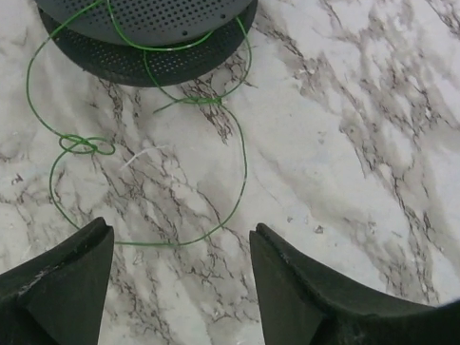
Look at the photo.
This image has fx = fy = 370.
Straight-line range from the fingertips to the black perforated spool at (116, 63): 21.8 centimeters.
